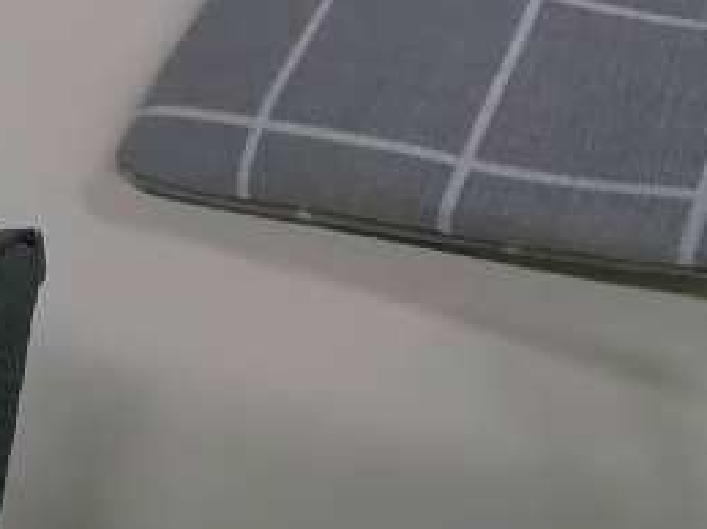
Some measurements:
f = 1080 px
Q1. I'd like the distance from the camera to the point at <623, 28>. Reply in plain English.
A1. The point at <623, 28> is at a depth of 0.177 meters.

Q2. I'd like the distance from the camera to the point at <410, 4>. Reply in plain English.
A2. The point at <410, 4> is at a depth of 0.185 meters.

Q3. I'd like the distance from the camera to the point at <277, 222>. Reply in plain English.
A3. The point at <277, 222> is at a depth of 0.175 meters.

